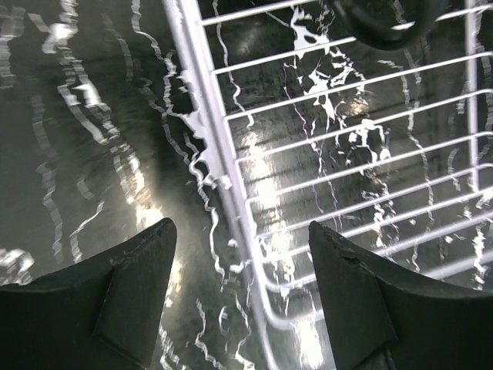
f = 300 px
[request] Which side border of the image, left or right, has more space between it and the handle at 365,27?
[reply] Left
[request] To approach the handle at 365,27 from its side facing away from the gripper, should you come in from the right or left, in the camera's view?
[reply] Right
